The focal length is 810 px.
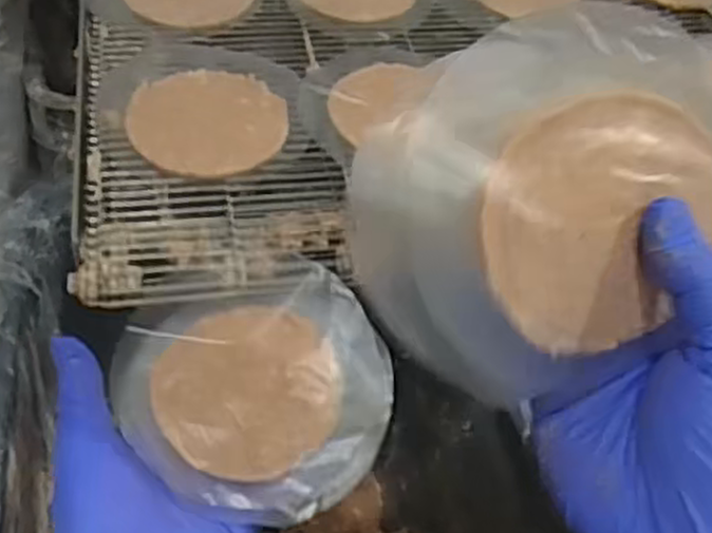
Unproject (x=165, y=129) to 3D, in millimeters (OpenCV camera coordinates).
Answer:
(-105, -75, 436)

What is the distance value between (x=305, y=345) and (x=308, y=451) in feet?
0.167

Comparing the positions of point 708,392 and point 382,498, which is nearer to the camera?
point 708,392

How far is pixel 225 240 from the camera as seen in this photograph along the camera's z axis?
40.8cm

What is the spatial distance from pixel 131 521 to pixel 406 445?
1.368 ft

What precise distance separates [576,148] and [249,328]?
0.633 ft

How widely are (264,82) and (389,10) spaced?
119 mm

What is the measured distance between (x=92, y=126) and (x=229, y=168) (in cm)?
8.4

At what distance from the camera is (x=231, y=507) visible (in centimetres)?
34.6

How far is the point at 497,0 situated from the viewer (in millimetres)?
554

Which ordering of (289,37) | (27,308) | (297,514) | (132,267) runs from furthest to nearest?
(27,308) > (289,37) > (132,267) > (297,514)

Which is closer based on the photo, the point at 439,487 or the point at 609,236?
the point at 609,236

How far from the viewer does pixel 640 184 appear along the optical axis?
0.865 ft

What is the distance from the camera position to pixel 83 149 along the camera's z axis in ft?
1.404

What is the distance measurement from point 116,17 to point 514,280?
355 mm

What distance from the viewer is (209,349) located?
1.271 feet

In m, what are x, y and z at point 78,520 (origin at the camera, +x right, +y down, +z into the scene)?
(-0.107, 0.098, 0.312)

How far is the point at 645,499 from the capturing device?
26.6 cm

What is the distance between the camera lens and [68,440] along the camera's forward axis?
32.6cm

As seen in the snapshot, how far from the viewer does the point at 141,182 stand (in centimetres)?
41.6

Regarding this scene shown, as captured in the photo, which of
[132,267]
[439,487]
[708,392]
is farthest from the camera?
[439,487]

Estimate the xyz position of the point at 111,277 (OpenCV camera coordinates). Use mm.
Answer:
(-117, 5, 381)
